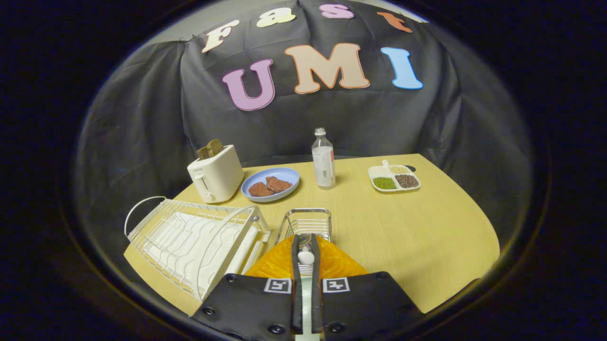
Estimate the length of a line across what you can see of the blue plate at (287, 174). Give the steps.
Real span: about 20.3 cm
Edges: (242, 192), (299, 176)
Span in the image = sqrt((299 - 242)^2 + (192 - 176)^2) = 59 px
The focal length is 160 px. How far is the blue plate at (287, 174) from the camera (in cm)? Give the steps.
Depth = focal length * real span / span in the image = 160 * 20.3 / 59 = 55.1 cm
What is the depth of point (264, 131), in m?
0.733
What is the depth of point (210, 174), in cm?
41.7
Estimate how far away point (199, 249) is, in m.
0.268
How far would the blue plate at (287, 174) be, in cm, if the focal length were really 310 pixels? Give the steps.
Depth = focal length * real span / span in the image = 310 * 20.3 / 59 = 106.7 cm
